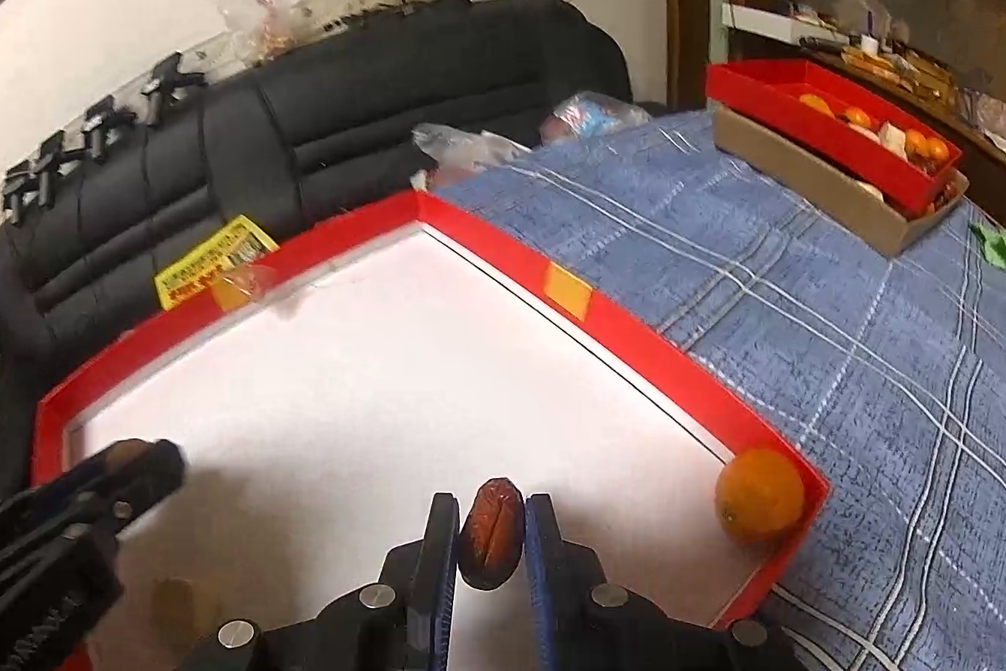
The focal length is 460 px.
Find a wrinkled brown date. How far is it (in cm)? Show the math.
Pixel: (491, 534)
Endpoints: (483, 589), (501, 477)
Size in pixels = √((501 − 483)² + (589 − 477)²) = 113 px
Actual size ≈ 3.0 cm
Depth = focal length × actual size ÷ size in pixels = 460 × 3.0 ÷ 113 = 12.2 cm
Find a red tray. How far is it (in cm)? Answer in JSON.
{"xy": [762, 91], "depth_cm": 27.6}
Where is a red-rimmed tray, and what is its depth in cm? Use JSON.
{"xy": [353, 379], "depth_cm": 19.6}
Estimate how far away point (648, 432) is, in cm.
16.8
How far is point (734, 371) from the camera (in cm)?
18.8
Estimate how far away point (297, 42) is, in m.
0.79
